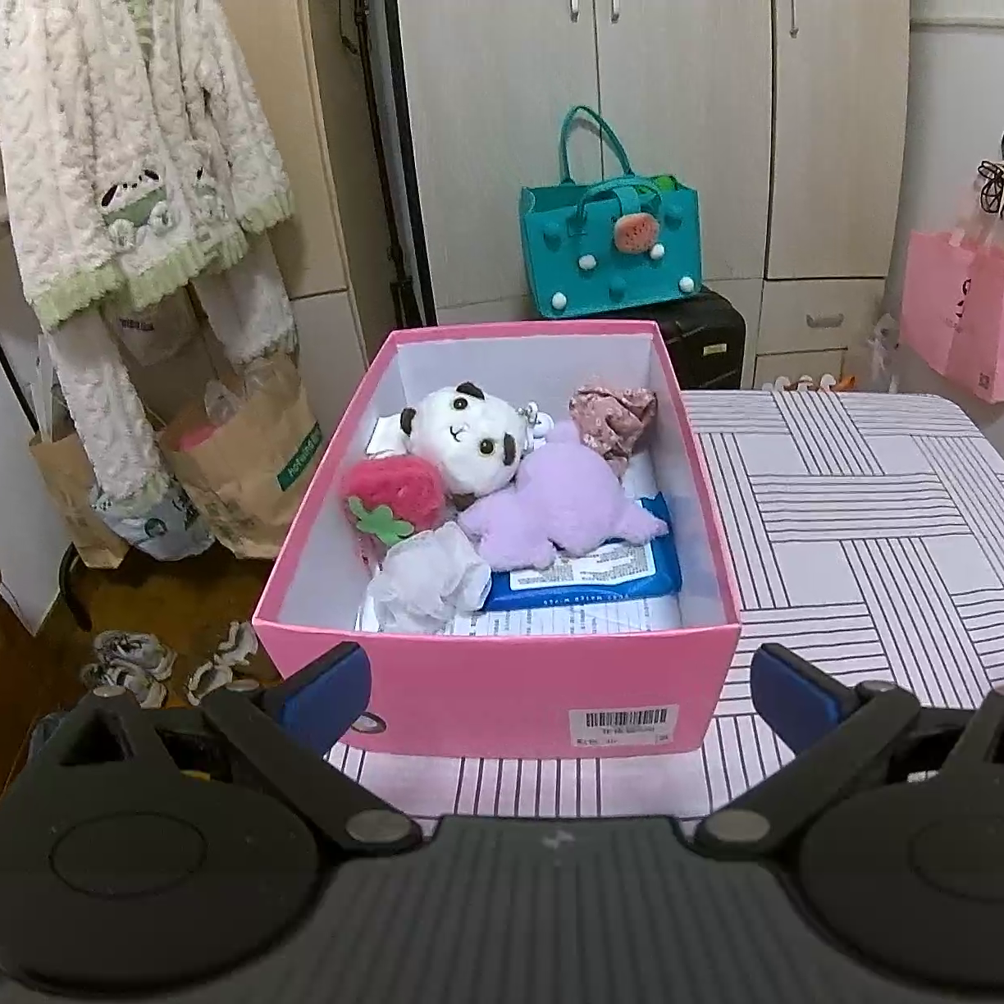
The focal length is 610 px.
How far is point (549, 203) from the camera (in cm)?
96.4
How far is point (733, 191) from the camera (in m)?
1.058
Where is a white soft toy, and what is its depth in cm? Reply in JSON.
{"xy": [472, 435], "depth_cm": 35.9}
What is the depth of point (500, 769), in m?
0.294
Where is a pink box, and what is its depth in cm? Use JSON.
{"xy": [495, 697], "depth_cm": 25.3}
